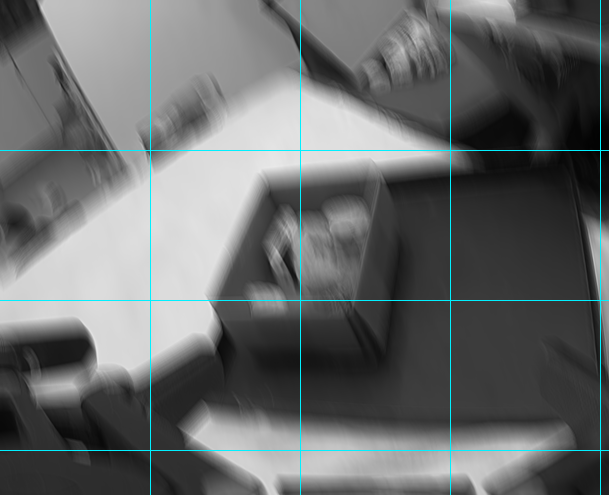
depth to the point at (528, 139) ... 0.978 m
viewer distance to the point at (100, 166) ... 1.814 m
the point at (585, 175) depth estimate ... 0.823 m
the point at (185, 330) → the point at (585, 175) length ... 0.755 m
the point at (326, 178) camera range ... 0.586 m
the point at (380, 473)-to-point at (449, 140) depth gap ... 0.380 m
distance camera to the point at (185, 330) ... 0.636 m
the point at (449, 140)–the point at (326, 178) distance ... 0.311 m
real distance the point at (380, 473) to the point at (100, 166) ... 1.731 m
